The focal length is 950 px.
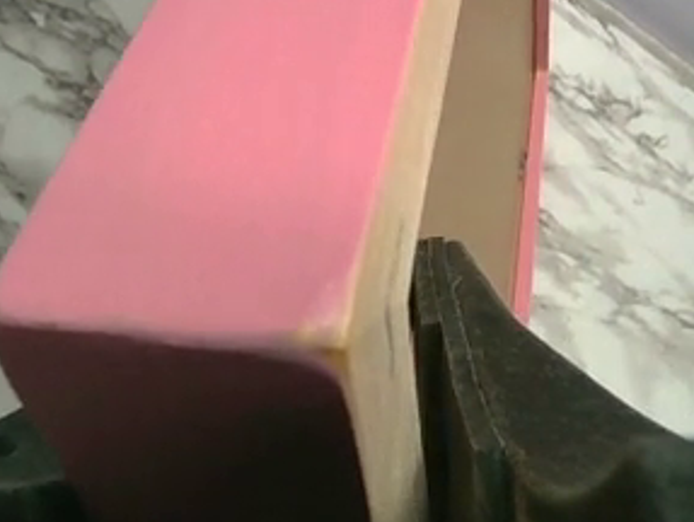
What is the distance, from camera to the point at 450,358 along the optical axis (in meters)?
0.097

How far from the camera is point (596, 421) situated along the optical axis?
0.263ft

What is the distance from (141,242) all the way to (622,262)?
1.655 ft

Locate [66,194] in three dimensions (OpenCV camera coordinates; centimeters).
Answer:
(-1.8, -0.4, 6.0)

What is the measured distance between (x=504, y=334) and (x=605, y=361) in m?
0.401

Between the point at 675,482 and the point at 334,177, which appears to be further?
the point at 334,177

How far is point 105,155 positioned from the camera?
62mm

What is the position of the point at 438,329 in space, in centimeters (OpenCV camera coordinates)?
(1.0, 0.7, 10.5)

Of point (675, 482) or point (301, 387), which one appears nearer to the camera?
point (675, 482)

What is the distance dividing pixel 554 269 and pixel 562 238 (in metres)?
0.025

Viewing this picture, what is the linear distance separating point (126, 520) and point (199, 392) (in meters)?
0.015

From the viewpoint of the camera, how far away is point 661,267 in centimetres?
55.0

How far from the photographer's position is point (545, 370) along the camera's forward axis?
3.69 inches

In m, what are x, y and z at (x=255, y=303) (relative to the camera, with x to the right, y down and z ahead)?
(-0.005, 0.002, 0.054)

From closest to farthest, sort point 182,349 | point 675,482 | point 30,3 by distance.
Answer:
point 675,482, point 182,349, point 30,3

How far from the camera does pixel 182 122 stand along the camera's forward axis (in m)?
0.064

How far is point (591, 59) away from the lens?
628mm

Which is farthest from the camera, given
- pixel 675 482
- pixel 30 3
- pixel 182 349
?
pixel 30 3

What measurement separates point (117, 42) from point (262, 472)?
1.267 feet

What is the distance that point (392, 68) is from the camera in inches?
2.59

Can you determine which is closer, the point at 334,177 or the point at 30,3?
the point at 334,177

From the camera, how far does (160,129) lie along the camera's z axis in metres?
0.063

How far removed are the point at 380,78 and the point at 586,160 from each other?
0.521m
